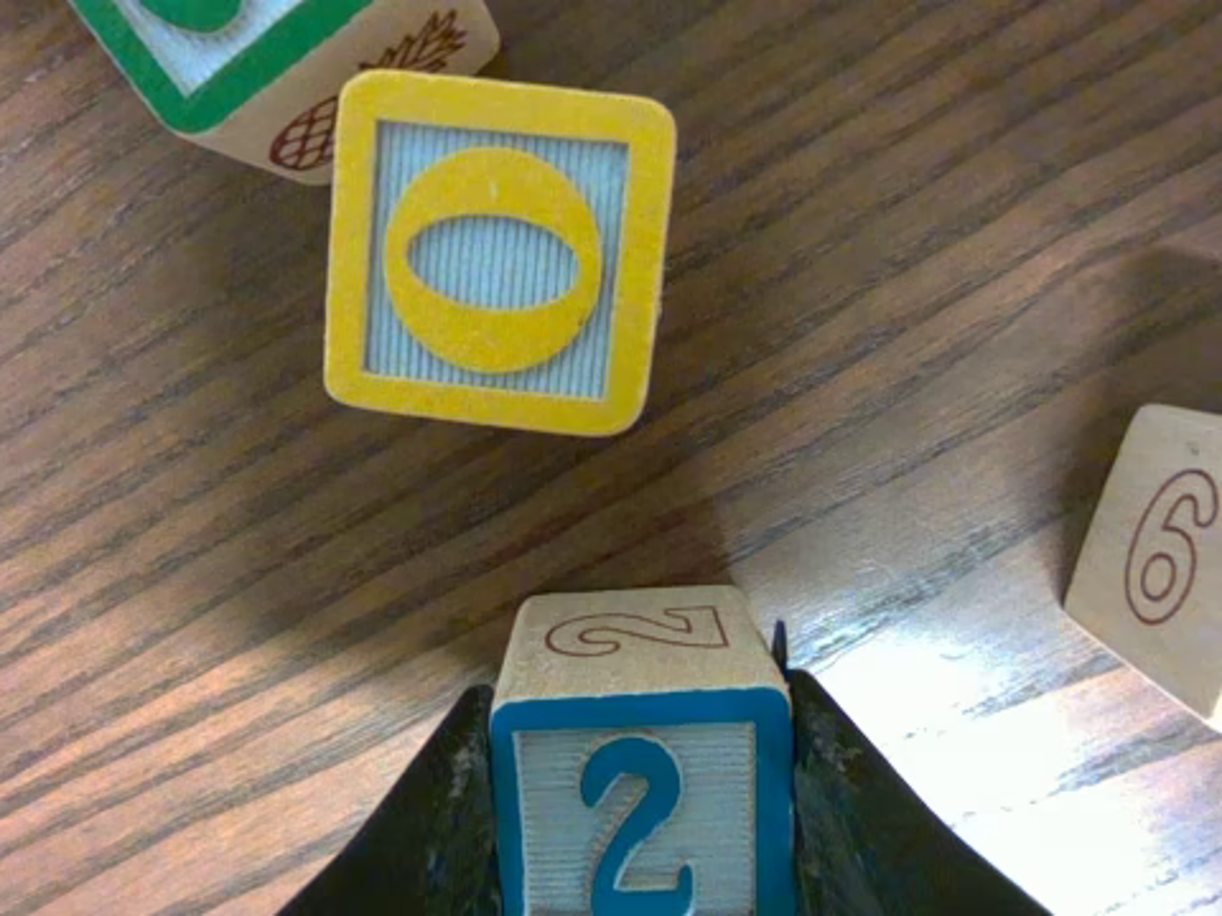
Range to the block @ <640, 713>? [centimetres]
8 centimetres.

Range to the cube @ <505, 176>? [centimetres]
7 centimetres.

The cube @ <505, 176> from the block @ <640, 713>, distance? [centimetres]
5 centimetres.

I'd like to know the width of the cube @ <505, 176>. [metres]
0.03 metres.

